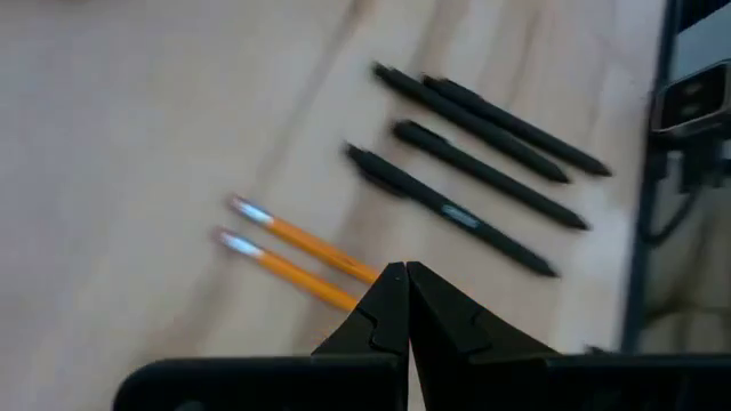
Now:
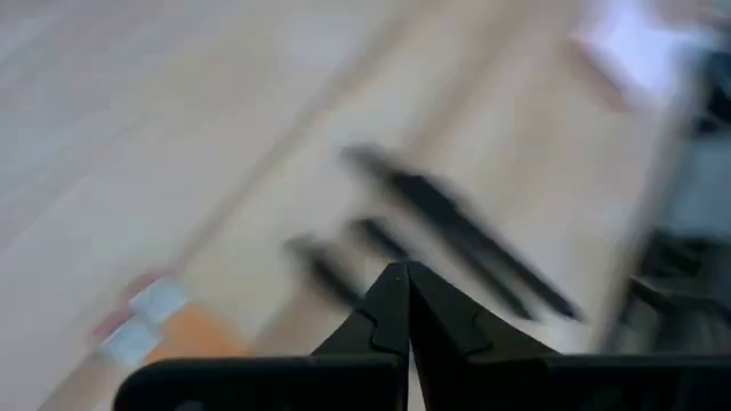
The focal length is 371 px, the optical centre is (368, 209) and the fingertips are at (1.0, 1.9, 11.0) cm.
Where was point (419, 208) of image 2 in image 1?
[434, 111]
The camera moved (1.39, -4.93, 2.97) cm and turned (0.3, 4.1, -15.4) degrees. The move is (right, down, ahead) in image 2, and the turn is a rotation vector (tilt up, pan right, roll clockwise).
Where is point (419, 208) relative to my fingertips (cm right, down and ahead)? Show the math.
In image 1: (434, 111)
Lens distortion: small
Corrected for the turn = (434, 111) rotated by (-0.3, -4.1, 15.4) degrees = (430, 131)
Parallax in y = 131 - 208 = -77 px
Pixels from centre = 131 - 209 = -78 px
Depth = (focal length * move down - pixels from centre * move ahead) / parallax = (371 * (-4.93) - (-78) * 2.97) / (-77) = (-1829.03 - (-231.66)) / (-77) = -1597.37 / (-77) = 20.7 cm
Right of the camera = (x - centre x) * depth / focal length = (419 - 368) * 20.7 / 371 = 2.8 cm
Down from the camera = (y - centre y) * depth / focal length = (208 - 209) * 20.7 / 371 = -0.1 cm
Offset = (right, down, depth) - fingertips = (2.8, -0.1, 20.7) - (1.0, 1.9, 11.0) = (1.8, -2.0, 9.7) cm
If I closed now, would that point be between the fingertips? no
